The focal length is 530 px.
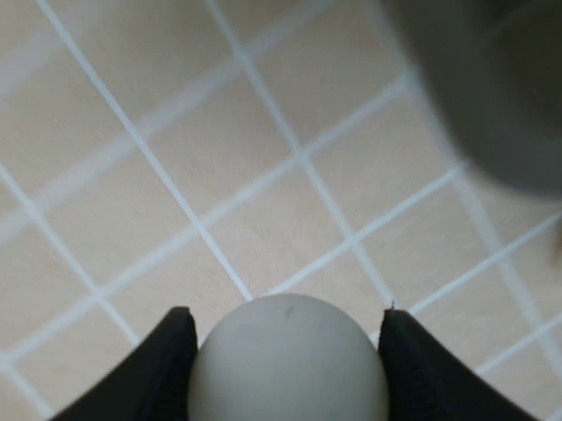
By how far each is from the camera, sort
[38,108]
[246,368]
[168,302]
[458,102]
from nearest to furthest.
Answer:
1. [246,368]
2. [458,102]
3. [38,108]
4. [168,302]

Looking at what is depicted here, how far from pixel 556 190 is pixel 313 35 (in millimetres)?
104

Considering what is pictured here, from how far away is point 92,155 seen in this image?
0.630 ft

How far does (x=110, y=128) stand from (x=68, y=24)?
0.120 ft

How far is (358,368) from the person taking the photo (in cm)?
9.1

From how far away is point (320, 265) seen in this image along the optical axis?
8.27 inches

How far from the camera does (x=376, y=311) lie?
21.6 cm

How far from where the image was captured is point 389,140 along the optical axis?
201 millimetres

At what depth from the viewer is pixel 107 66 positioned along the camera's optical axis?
0.18 m

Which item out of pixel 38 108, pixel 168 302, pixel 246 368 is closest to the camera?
pixel 246 368

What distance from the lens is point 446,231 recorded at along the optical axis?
212 millimetres

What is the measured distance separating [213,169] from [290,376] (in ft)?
0.40

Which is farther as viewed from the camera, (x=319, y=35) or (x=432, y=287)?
(x=432, y=287)

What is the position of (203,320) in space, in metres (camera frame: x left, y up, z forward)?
(0.031, -0.044, 0.210)

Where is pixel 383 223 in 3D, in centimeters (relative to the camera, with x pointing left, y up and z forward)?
(-4.0, -0.5, 20.9)

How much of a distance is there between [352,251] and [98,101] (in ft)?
0.36

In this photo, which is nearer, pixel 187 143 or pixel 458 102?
pixel 458 102

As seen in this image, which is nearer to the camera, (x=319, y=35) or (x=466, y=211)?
(x=319, y=35)

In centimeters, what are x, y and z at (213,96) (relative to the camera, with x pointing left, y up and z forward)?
(2.4, 4.1, 19.1)

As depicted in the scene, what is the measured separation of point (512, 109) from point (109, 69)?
0.441 ft

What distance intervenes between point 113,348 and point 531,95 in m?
0.17

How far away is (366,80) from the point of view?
19.5cm

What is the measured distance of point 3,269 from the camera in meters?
0.20
